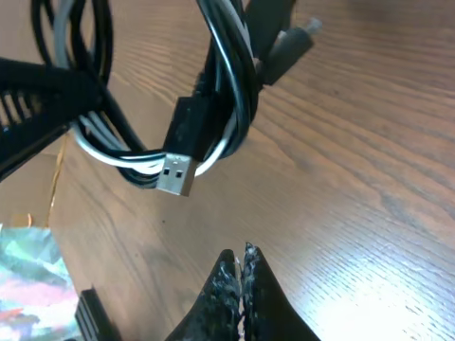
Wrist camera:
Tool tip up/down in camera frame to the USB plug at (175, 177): up
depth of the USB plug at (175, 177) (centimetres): 10.2
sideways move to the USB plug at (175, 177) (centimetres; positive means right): -1.9
